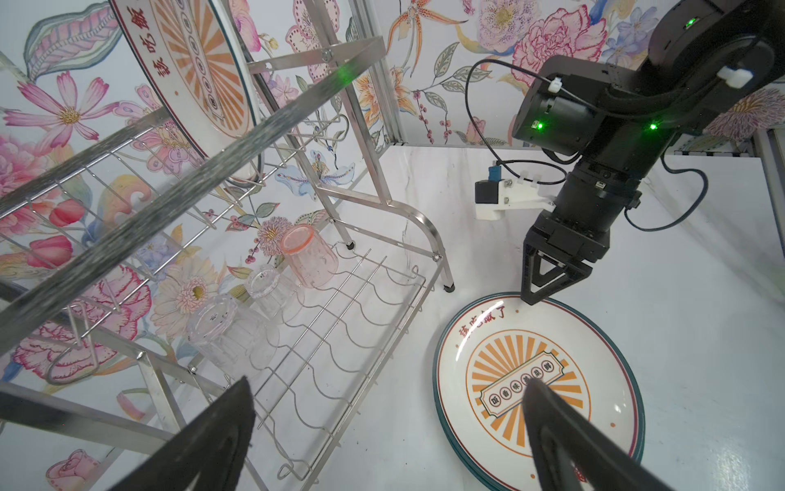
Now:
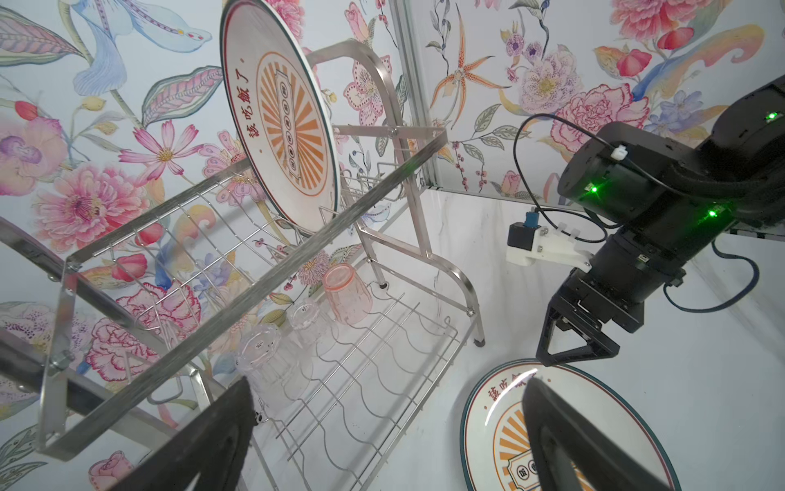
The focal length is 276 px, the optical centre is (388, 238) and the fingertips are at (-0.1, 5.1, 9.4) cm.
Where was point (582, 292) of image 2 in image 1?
[549, 229]
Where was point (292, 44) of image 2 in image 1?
out of view
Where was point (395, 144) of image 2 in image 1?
[331, 66]
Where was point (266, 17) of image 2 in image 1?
out of view
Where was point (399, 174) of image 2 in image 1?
[326, 86]
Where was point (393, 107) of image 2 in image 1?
[326, 29]
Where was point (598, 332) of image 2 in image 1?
[571, 259]
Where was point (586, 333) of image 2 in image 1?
[562, 261]
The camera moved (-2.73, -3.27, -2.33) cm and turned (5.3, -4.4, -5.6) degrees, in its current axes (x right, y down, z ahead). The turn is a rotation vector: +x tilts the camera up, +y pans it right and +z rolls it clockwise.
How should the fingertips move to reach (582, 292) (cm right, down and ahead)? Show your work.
Same point in image 1: (549, 229)
Lens distortion: small, but non-square pixels can throw off triangulation
Depth by eye ≈ 27.0 cm
Right of the camera ≈ 19.1 cm
Down from the camera ≈ 4.9 cm
From the fingertips = (right, down, depth) − fingertips = (19.1, 4.9, 27.0) − (-0.1, 5.1, 9.4) = (19.2, -0.2, 17.6) cm
Between the fingers? no
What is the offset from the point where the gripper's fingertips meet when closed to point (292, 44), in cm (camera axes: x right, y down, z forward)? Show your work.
Same point in image 1: out of view, so can't triangulate
Depth by eye ≈ 19.9 cm
Right of the camera ≈ -6.9 cm
Down from the camera ≈ -13.1 cm
From the fingertips = (right, down, depth) − fingertips = (-6.9, -13.1, 19.9) − (-0.1, 5.1, 9.4) = (-6.8, -18.2, 10.5) cm
Between the fingers? no
